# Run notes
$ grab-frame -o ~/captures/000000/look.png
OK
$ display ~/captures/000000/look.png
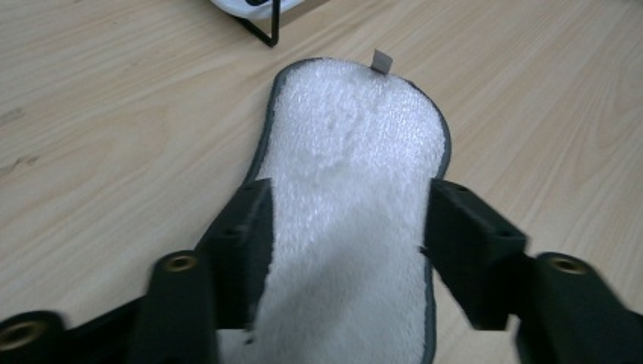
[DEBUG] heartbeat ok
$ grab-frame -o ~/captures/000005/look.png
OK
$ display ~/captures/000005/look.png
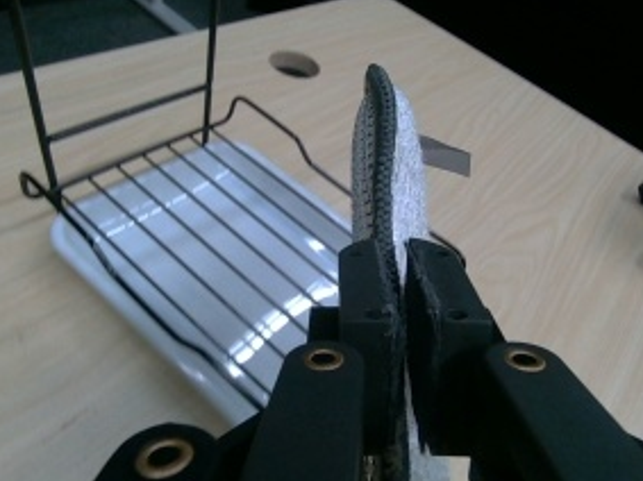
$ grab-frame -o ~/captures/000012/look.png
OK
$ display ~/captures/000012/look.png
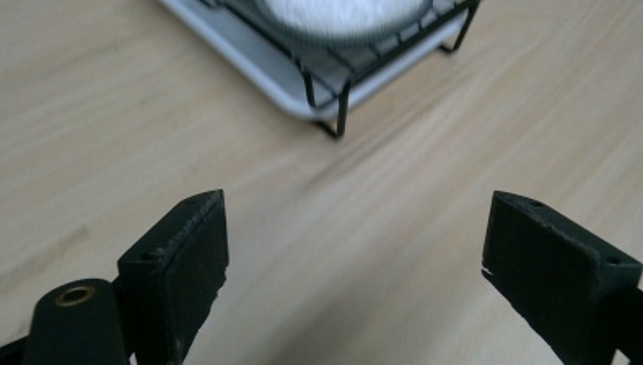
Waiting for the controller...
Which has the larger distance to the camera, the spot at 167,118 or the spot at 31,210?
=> The spot at 167,118.
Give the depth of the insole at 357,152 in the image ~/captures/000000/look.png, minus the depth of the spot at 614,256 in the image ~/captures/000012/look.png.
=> 9 centimetres.
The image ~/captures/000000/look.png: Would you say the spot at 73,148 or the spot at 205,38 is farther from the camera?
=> The spot at 205,38.
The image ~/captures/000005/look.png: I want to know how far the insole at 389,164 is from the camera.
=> 13 centimetres.
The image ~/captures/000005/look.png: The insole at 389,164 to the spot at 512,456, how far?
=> 8 centimetres.
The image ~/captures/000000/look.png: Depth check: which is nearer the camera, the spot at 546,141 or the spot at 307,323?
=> The spot at 307,323.
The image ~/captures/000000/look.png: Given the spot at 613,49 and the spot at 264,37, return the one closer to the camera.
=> The spot at 264,37.
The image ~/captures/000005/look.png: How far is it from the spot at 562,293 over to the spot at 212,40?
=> 30 centimetres.
